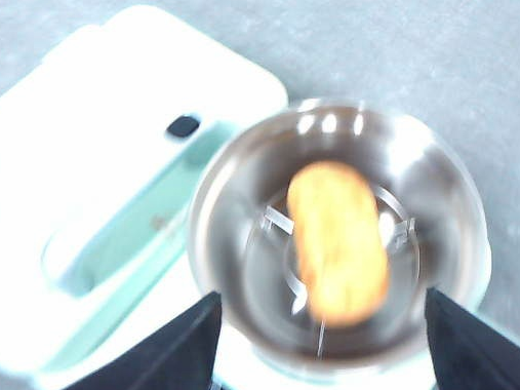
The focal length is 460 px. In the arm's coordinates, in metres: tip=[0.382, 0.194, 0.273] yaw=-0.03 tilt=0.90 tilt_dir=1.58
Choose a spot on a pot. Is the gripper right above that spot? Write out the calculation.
Pot: at (438, 247)
Spot straight below the gripper: (328, 371)
Error right in the picture ≈ 0.064 m
Error up in the picture ≈ 0.073 m
Picture right, in the arm's axes = (cos(yaw), sin(yaw)) = (cos(-0.03), sin(-0.03)) = (1.000, -0.030)
Picture up, in the arm's axes = (-sin(yaw), cos(yaw)) = (0.030, 1.000)
Move = error right × picture right + error up × picture up = 0.064 × (1.000, -0.030) + 0.073 × (0.030, 1.000) = (0.066, 0.071) m
Target = tip + move = (0.382, 0.194) + (0.066, 0.071) = (0.448, 0.265) m
Length of the move = √(0.066² + 0.071²) = 0.097 m
Lined up (within 0.02 m)? 0.097 ≥ 0.02, so no
